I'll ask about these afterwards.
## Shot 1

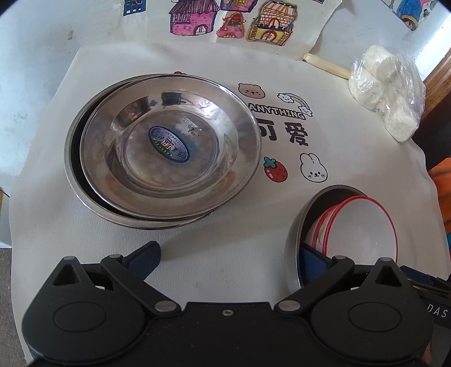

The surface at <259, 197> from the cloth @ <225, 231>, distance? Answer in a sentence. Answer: My estimate is 48mm.
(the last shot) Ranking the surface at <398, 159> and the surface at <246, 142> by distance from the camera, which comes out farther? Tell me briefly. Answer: The surface at <398, 159>.
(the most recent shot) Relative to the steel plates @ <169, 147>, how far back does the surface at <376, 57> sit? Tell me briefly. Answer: Roughly 84mm farther from the camera.
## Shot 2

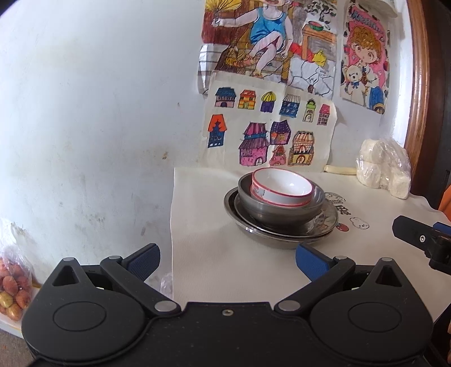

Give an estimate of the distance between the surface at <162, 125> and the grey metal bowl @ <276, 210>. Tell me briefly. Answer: About 332mm, straight-line.
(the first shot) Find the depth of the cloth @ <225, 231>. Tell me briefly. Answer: About 176mm from the camera.
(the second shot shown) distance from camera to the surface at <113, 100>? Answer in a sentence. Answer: It's roughly 390mm from the lens.
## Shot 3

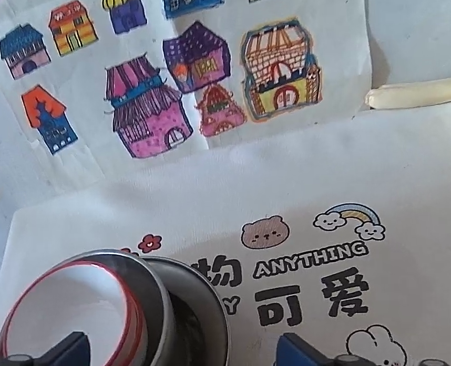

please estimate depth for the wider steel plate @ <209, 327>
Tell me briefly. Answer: Around 221mm.
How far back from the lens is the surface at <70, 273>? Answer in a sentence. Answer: I'd say 225mm.
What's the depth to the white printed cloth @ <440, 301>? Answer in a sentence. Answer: The depth is 229mm.
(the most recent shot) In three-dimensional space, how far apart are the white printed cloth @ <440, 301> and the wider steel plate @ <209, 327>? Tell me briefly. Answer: About 159mm.
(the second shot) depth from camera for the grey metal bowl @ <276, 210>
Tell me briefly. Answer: 253mm from the camera.
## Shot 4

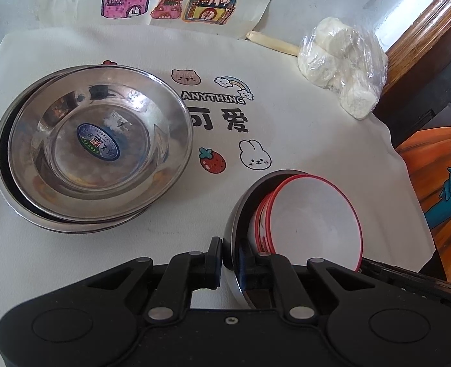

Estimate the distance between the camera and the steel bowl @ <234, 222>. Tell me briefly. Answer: About 141mm.
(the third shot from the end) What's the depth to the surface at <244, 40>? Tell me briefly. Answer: Estimated at 394mm.
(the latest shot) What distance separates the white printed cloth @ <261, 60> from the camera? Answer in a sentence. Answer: Its depth is about 389mm.
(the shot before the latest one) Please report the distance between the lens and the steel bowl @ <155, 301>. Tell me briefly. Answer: Roughly 211mm.
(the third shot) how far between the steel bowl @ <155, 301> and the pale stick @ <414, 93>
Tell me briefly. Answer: Looks like 353mm.
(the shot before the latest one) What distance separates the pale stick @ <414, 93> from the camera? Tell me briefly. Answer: Roughly 391mm from the viewpoint.
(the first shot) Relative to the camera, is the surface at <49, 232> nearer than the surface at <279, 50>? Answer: yep
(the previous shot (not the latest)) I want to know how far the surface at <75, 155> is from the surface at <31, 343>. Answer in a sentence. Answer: The distance is about 251mm.
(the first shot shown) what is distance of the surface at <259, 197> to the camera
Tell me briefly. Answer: 198mm.
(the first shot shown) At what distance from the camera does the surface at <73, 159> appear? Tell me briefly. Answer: Estimated at 133mm.
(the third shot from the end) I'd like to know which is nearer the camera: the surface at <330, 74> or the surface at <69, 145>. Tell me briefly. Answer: Should be the surface at <69, 145>.
